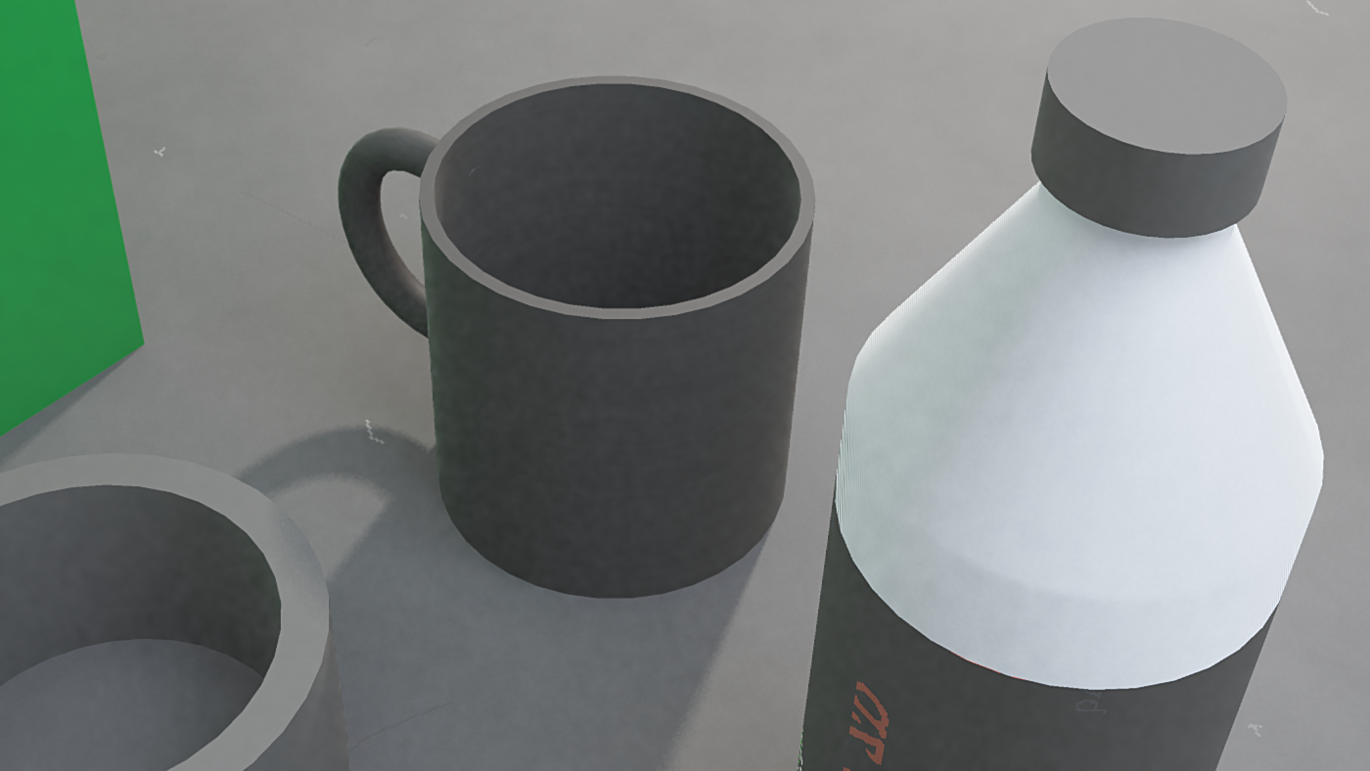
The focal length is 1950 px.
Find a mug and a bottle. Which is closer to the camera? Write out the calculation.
Mug: at (593, 394), depth ≈ 39.3 cm
Bottle: at (1075, 446), depth ≈ 25.7 cm
Compare the depths: 25.7 < 39.3
Closer to the camera: bottle
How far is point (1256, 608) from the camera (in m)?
0.276
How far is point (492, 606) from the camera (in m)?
0.433
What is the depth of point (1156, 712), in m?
0.281
